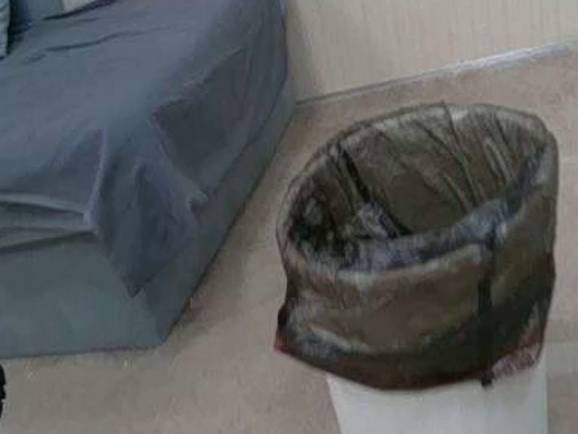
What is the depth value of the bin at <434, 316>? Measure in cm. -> 55.9
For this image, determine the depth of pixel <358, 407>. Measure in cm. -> 62.1
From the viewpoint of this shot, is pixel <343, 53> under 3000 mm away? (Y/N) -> Y.
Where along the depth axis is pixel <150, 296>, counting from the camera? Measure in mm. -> 1045
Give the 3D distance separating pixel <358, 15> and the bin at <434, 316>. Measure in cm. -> 111.7
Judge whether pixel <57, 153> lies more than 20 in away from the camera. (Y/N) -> Y.
